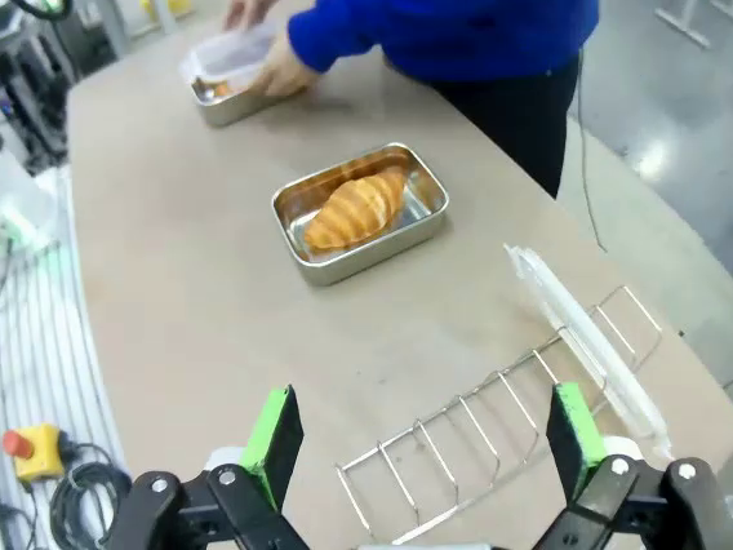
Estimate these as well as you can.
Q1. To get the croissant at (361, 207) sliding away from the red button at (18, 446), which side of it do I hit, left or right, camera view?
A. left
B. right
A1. A. left

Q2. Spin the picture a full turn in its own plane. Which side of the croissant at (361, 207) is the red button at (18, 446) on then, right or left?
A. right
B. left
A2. B. left

